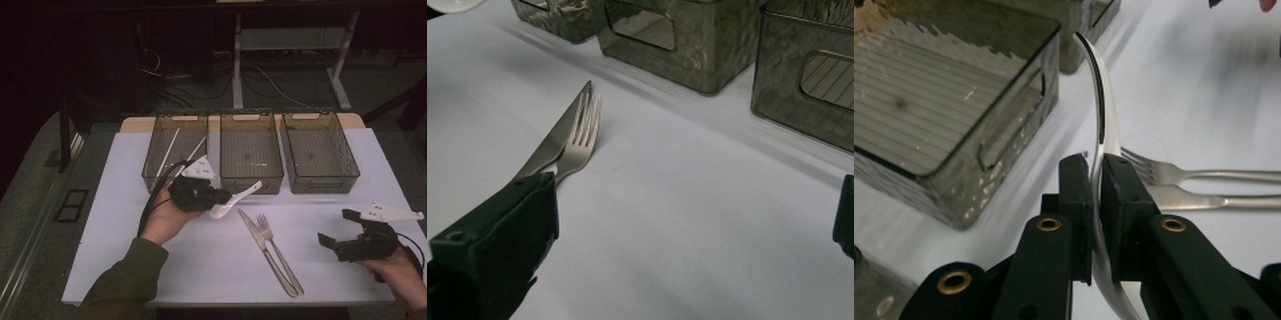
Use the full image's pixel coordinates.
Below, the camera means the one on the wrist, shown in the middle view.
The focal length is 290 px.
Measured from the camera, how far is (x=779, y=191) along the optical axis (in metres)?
0.165

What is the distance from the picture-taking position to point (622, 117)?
23.7cm

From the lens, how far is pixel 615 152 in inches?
8.33

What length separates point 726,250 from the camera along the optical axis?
5.81 inches

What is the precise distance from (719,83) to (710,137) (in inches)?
2.29

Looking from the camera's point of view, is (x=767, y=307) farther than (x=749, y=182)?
No

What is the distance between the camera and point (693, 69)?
230 mm

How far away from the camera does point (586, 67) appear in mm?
304

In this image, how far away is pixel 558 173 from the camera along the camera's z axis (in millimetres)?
204

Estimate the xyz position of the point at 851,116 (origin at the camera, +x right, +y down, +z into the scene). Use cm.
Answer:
(12.7, -2.6, 16.3)

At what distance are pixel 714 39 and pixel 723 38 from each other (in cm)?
1.1

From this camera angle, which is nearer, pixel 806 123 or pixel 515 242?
pixel 515 242

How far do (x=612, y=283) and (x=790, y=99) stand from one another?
158 mm

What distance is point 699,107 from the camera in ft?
0.751

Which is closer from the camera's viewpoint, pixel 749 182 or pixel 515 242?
pixel 515 242

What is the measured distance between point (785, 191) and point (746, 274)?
0.057m

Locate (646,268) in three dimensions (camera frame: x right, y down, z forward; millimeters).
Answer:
(3, 56, 149)
